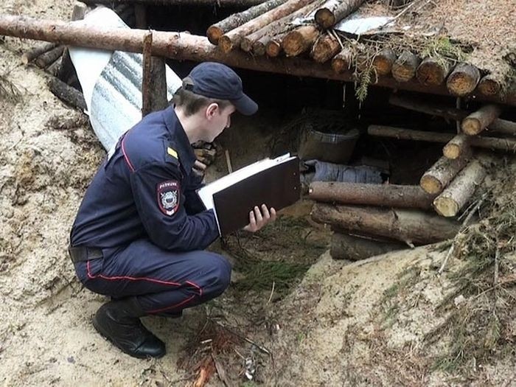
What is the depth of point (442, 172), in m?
3.883
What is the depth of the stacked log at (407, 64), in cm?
383.2
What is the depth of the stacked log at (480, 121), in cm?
382.4
